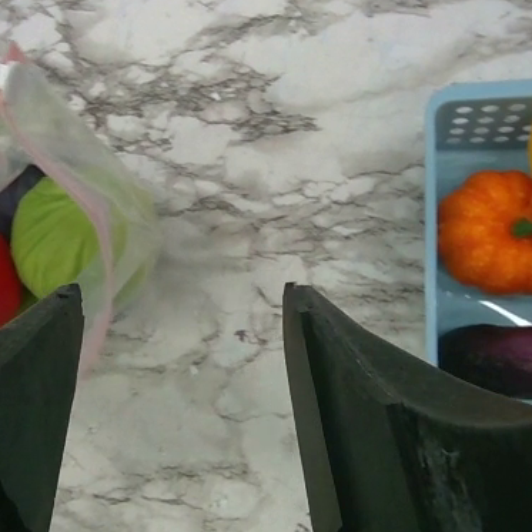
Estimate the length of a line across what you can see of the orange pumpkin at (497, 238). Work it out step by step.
Actual size ~ 7.6 cm
Opposite edges: (464, 185), (531, 292)
Apparent size = sqrt((531 - 464)**2 + (292 - 185)**2) = 126 px
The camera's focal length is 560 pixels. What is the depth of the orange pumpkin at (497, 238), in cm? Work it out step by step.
Distance from the camera = focal length * actual size / apparent size = 560 * 7.6 / 126 = 33.8 cm
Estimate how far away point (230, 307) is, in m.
0.43
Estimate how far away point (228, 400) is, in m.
0.42
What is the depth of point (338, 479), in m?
0.09
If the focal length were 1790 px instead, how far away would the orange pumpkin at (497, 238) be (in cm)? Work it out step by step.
Distance from the camera = focal length * actual size / apparent size = 1790 * 7.6 / 126 = 108.0 cm
